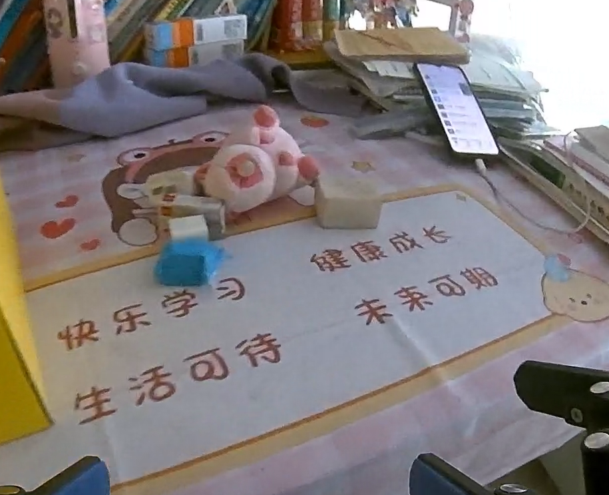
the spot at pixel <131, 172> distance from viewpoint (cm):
49.9
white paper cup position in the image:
not in the image
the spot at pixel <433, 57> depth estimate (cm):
63.3
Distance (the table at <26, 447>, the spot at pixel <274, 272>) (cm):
21.6
